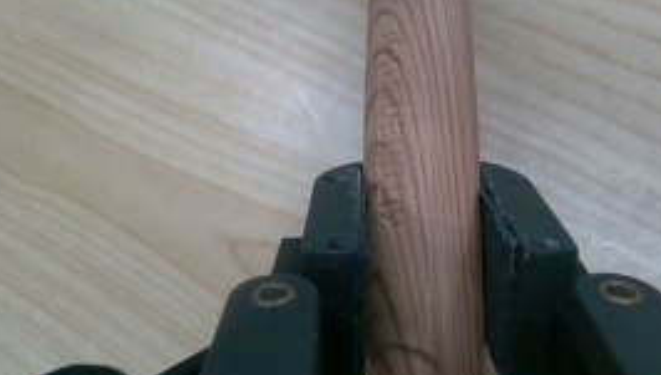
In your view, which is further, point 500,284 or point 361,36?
point 361,36

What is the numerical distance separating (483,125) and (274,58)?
0.200ft

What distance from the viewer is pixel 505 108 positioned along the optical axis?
129 mm

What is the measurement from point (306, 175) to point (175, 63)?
0.055m

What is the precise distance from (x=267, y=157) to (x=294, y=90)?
2.0 centimetres

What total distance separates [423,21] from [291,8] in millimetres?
68

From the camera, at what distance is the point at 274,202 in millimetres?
140

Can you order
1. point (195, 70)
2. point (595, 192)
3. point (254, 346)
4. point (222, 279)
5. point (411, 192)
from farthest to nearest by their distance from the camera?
point (195, 70) → point (222, 279) → point (595, 192) → point (411, 192) → point (254, 346)

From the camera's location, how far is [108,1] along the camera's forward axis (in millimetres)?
176

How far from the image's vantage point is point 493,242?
0.083 metres

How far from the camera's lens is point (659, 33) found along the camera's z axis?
123 mm

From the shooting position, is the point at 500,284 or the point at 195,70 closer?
the point at 500,284

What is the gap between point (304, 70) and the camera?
0.487 ft

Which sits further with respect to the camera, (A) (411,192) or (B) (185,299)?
(B) (185,299)

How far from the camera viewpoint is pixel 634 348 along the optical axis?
0.057 meters

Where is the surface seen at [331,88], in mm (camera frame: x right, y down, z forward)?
(1, -26, 144)

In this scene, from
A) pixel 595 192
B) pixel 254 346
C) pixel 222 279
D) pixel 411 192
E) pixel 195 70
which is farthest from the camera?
pixel 195 70

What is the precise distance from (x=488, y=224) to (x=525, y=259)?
0.015 metres

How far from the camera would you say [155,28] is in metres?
0.168

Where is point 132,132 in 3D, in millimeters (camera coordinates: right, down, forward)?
(-55, -15, 159)

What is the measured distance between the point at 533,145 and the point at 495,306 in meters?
0.056

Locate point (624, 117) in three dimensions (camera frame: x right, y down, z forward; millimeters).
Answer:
(69, -16, 120)

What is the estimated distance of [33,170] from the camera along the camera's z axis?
6.51 inches
